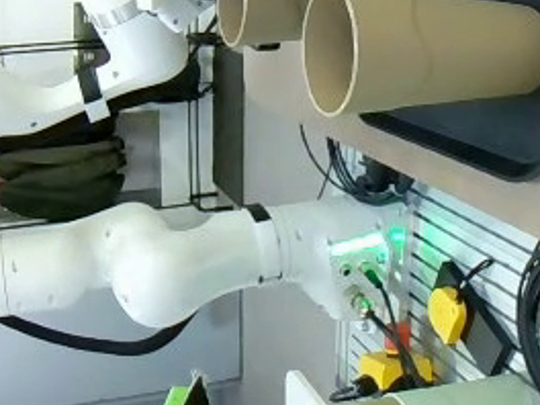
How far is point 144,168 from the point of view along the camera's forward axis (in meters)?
4.478

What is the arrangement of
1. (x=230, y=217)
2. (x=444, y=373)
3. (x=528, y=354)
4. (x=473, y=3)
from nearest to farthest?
(x=473, y=3) → (x=528, y=354) → (x=444, y=373) → (x=230, y=217)

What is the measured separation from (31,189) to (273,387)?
1.739m

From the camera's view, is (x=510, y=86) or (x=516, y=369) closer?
(x=510, y=86)

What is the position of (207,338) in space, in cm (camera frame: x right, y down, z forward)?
(-39.8, 83.4, 448.6)

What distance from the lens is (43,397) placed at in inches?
170.11

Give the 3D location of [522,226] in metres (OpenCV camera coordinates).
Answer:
(0.191, 0.018, 0.535)

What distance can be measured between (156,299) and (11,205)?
3.371 m

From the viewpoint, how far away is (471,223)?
84.8cm

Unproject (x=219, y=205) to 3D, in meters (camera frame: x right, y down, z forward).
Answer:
(-0.310, 0.019, 4.494)

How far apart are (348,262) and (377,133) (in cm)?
30.1

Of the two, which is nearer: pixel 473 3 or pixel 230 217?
pixel 473 3

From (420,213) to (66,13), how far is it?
3727mm

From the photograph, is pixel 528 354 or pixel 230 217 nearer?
pixel 528 354

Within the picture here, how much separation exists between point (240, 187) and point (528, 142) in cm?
372.3

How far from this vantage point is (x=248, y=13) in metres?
0.620

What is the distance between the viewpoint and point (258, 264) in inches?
39.19

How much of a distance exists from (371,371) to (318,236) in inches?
7.79

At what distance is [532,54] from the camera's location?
47.2 cm

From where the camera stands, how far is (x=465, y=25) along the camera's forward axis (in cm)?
45.0

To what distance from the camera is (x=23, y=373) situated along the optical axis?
13.907 ft

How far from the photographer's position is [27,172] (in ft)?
12.923

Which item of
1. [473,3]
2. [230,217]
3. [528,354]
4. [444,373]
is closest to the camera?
[473,3]
